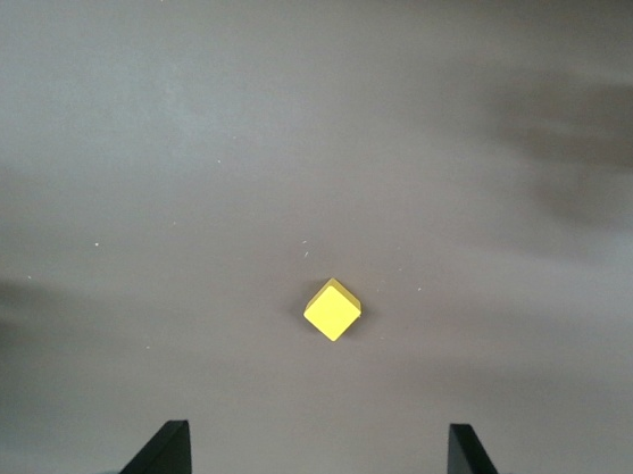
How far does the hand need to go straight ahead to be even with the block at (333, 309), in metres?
0.347 metres
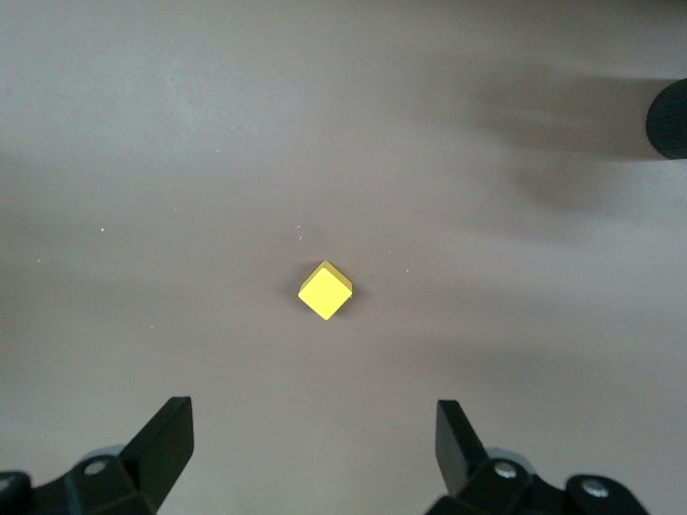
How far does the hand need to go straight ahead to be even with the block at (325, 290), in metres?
0.347 metres
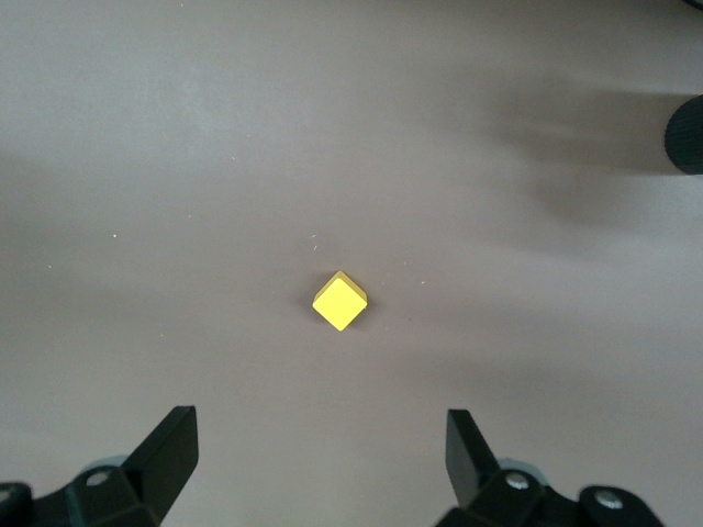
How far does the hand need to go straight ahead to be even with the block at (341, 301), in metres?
0.352 metres
